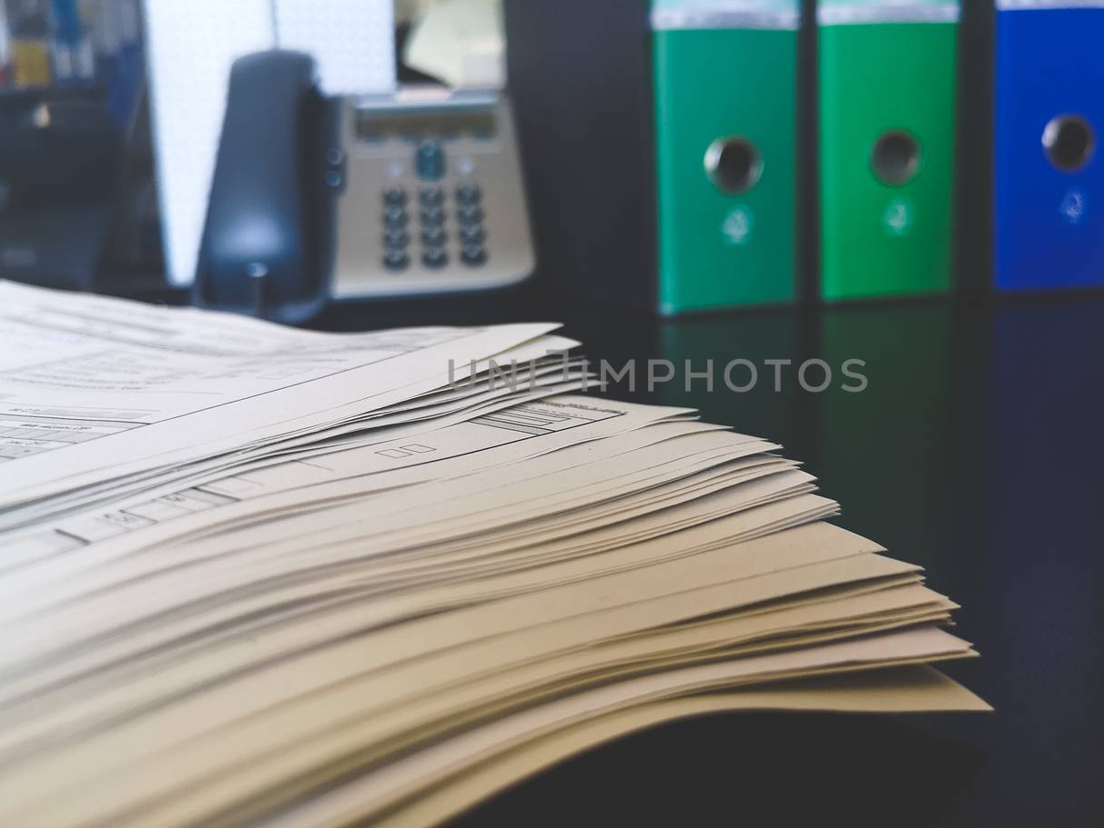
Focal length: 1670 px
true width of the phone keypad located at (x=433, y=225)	2.2 inches
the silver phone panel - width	4.3 inches
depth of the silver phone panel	36.1 inches
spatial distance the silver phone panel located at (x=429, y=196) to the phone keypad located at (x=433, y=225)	0.7 inches
